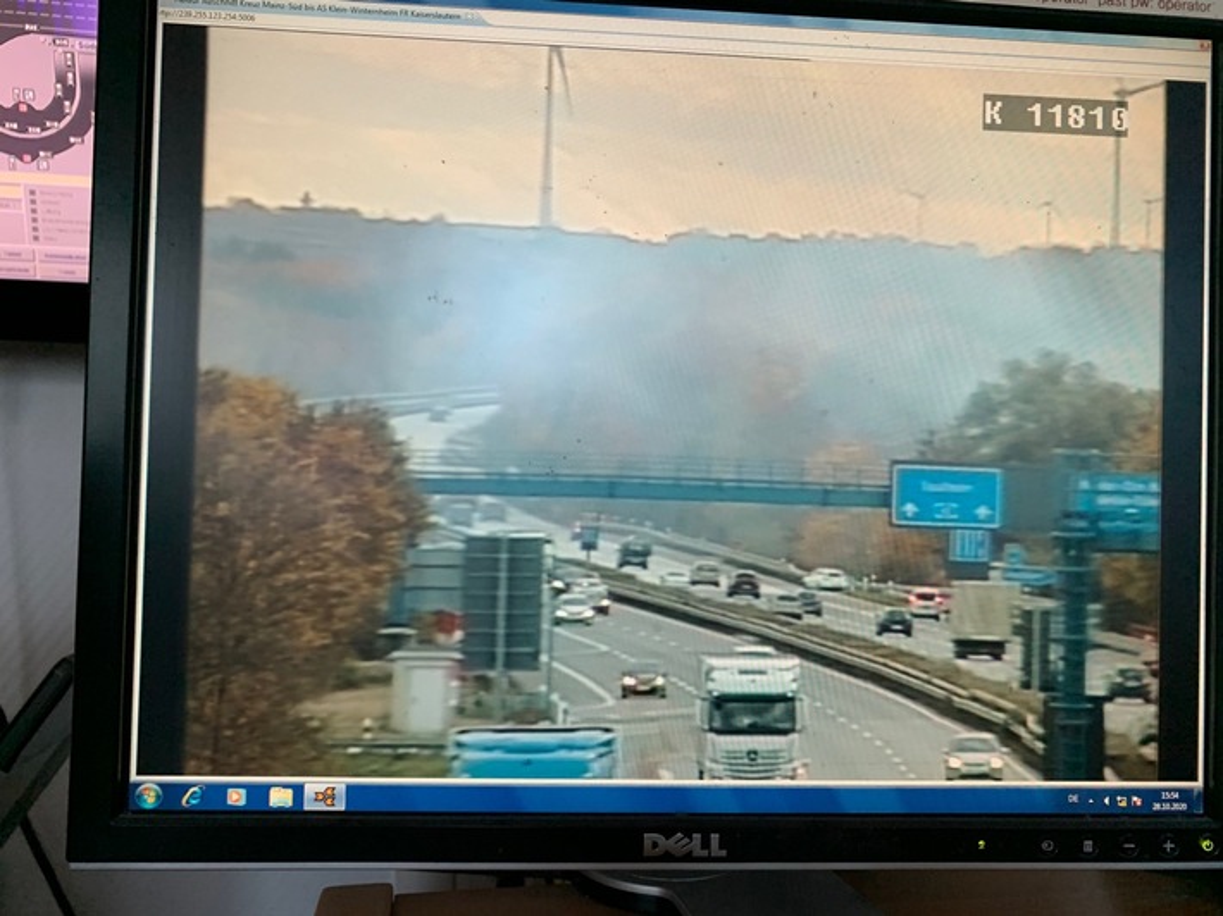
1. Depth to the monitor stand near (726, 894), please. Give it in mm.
548 millimeters
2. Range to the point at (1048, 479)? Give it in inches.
20.7 inches
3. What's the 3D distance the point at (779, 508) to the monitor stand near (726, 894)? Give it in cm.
15.6 centimeters
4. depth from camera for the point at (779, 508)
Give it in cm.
51.6 centimeters
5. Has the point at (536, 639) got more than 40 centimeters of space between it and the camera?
yes
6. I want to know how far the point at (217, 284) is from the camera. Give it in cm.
50.3 centimeters
